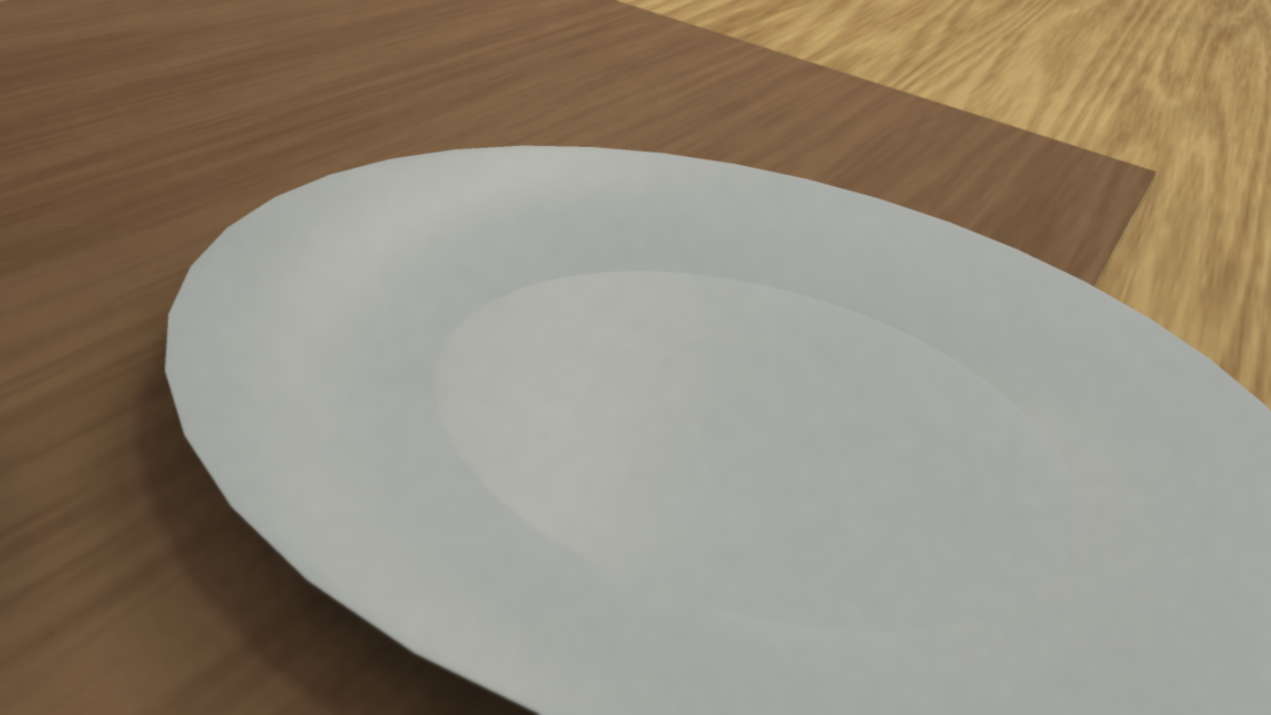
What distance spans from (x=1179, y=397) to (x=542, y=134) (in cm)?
20.0

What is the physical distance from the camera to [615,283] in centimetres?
31.9

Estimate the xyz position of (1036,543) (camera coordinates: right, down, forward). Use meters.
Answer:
(0.075, 0.035, 0.254)

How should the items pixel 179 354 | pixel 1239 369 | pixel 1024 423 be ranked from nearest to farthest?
pixel 179 354 < pixel 1024 423 < pixel 1239 369

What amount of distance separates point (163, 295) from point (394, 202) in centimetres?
5.6

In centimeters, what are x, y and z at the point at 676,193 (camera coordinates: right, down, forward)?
(1.1, -4.3, 35.3)

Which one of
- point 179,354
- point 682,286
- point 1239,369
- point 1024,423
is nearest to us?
point 179,354

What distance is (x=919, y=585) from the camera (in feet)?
0.771

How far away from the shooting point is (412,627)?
18.3cm

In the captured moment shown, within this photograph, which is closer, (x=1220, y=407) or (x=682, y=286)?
(x=1220, y=407)

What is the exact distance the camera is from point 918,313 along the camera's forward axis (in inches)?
13.01

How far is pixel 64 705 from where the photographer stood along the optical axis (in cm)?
18.1

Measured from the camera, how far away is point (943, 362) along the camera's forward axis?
0.315 m

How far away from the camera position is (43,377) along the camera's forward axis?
248 mm

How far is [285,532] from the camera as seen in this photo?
196mm

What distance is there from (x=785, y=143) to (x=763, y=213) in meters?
0.101

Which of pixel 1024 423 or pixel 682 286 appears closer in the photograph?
pixel 1024 423

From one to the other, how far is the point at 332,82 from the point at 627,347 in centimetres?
17.6

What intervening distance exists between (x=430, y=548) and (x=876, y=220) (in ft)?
0.627

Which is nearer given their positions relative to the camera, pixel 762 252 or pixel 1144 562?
pixel 1144 562

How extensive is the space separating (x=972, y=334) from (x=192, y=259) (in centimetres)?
18.0

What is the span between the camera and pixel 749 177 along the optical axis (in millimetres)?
366

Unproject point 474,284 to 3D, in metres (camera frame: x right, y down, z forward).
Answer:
(-0.036, -0.016, 0.301)
